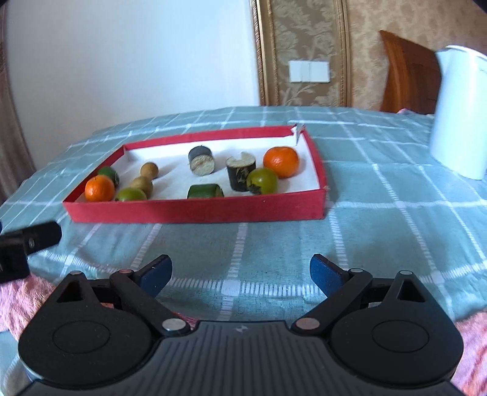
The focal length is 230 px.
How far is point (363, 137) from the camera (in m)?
0.387
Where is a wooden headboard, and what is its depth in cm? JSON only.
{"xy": [413, 83], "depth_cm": 74.5}
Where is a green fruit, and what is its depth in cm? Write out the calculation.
Pixel: (262, 179)
Endpoints: (246, 180), (277, 180)
Span in pixels = 277 - 246 = 31 px
Physical span ≈ 3.3 cm
Depth = focal length × physical span / span in pixels = 230 × 3.3 / 31 = 24.5 cm
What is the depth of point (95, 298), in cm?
6.3
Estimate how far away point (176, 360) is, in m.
0.041
